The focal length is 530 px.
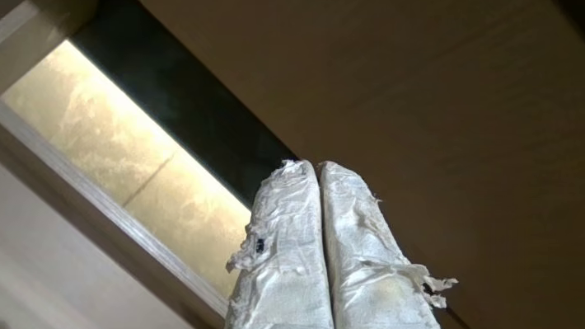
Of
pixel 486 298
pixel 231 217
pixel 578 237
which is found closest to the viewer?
pixel 578 237

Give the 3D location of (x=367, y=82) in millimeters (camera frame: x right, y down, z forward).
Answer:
(54, -59, 400)

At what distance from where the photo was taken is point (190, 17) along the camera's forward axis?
1.574 feet

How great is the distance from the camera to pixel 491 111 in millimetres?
345

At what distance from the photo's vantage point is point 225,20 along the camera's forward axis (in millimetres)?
453

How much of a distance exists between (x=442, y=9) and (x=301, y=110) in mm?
192

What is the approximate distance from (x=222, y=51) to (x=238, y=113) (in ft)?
0.669

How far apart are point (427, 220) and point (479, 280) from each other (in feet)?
0.271

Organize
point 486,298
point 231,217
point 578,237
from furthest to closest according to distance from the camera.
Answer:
point 231,217
point 486,298
point 578,237

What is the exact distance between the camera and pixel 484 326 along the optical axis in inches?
22.16

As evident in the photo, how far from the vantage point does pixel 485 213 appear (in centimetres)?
42.7

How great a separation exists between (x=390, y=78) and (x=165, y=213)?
1.698 ft

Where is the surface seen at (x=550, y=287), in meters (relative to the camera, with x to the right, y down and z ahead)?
(0.215, 0.103, 0.443)

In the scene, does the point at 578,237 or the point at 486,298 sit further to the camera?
the point at 486,298

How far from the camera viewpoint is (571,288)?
42.6 cm

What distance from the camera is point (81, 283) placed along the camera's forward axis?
0.561 meters

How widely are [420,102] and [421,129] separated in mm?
28

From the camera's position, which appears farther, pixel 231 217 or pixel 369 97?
pixel 231 217

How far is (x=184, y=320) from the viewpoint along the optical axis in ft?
1.972

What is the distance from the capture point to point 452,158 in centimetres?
40.3

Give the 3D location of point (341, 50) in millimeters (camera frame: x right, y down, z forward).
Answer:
(35, -80, 392)

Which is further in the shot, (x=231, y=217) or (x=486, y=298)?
(x=231, y=217)

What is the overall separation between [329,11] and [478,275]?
0.288 metres
